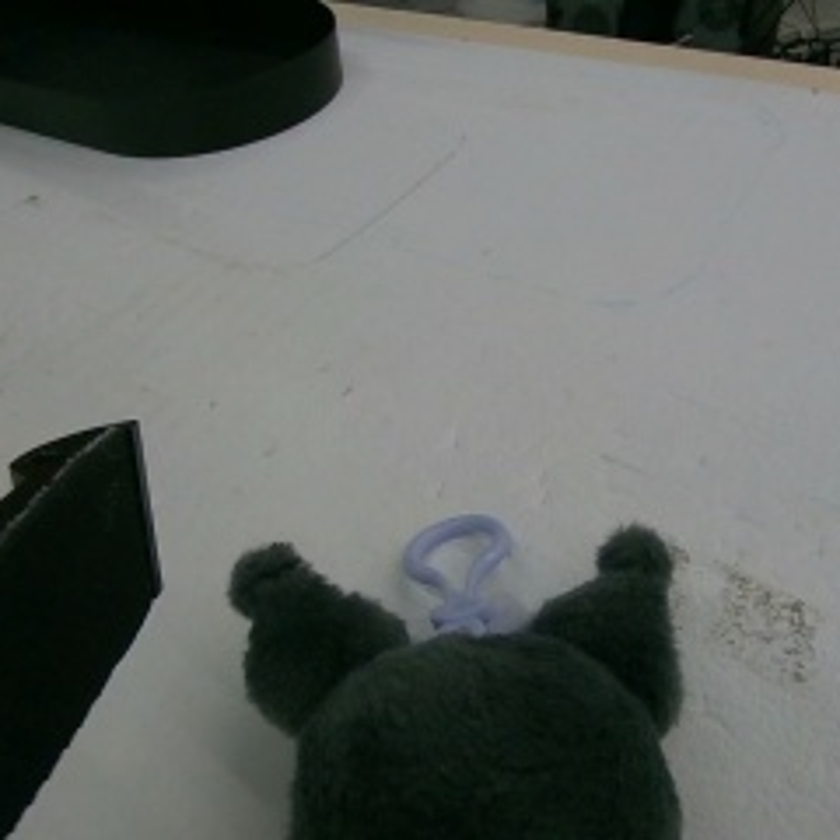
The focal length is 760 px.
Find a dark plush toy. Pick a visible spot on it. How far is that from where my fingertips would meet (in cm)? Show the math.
Where the fingertips would meet: pixel (489, 463), depth: about 11.2 cm
Dark plush toy: pixel (477, 736), depth: about 11.5 cm
Ahead = object depth - fingertip depth = 11.5 - 11.2 = 0.3 cm
Right of the fingertips: about -0.2 cm
Down from the fingertips: about 4.2 cm
Total distance = sqrt(ahead^2 + right^2 + down^2) = sqrt(0.3^2 + (-0.2)^2 + 4.2^2) = 4.2 cm
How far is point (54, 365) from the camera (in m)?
0.270
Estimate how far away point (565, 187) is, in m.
0.324
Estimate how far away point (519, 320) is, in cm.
26.3
